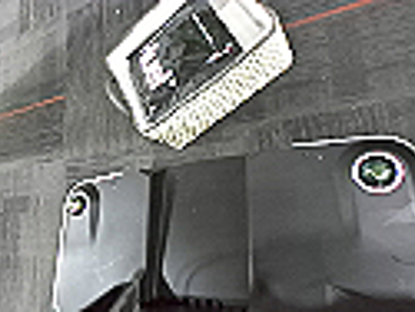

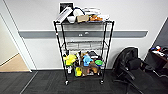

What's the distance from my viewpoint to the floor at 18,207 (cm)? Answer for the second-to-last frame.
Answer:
109.1 cm from the camera.
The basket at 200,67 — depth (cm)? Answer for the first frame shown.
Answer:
I'd estimate 65.9 cm.
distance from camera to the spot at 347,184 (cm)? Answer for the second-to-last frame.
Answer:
40.4 cm, roughly.
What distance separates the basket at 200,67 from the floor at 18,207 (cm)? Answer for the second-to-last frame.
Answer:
Around 94.9 cm, point to point.
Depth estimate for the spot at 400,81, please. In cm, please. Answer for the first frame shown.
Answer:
Somewhere near 65.4 cm.
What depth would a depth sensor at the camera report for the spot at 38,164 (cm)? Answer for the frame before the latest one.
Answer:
108.3 cm.
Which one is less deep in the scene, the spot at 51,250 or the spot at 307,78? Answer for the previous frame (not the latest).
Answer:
The spot at 307,78, by the look of it.
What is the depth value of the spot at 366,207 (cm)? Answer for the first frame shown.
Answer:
Close to 38.6 cm.
